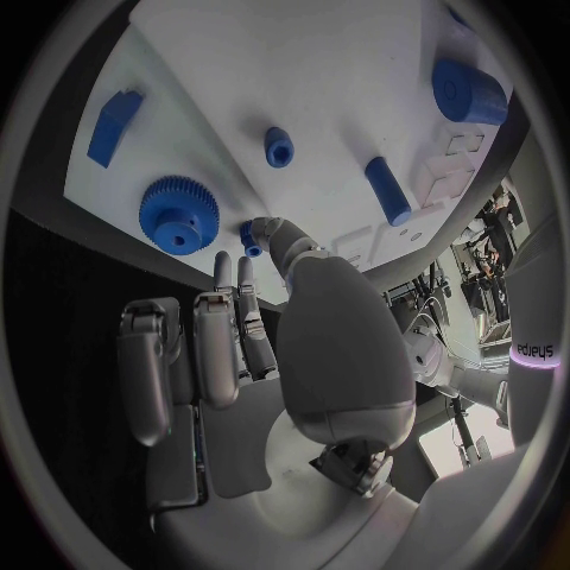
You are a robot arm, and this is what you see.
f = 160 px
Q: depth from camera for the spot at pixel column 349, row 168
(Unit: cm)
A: 9.0cm
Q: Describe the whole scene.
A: A grey robotic hand with jointed fingers is at a white work surface that holds several blue pieces, including a toothed gear and some cylinders. Another robotic arm or body part with lettering and a glowing purplish band is on the right, with cluttered equipment behind it. The round fisheye view is dark around its edges.
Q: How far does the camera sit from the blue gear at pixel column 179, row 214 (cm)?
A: 8.8cm
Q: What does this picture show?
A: A fisheye view shows a grey robotic hand reaching toward several blue parts on a white surface.
